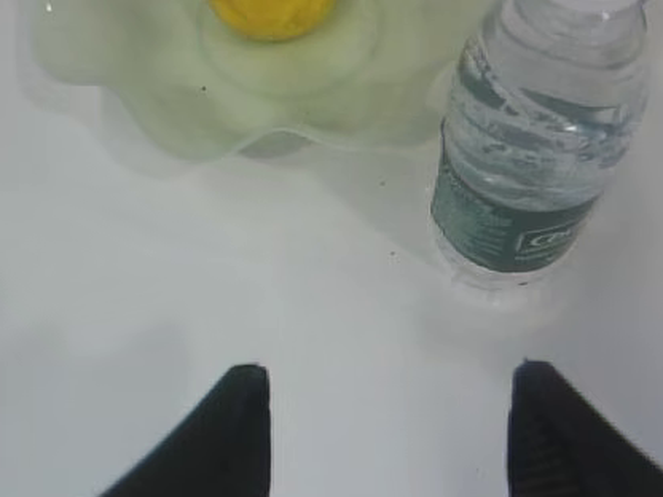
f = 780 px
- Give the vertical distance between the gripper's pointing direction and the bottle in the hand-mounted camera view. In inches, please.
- Up by 1.2 inches.
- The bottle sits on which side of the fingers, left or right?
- Right.
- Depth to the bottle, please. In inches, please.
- 8.3 inches.
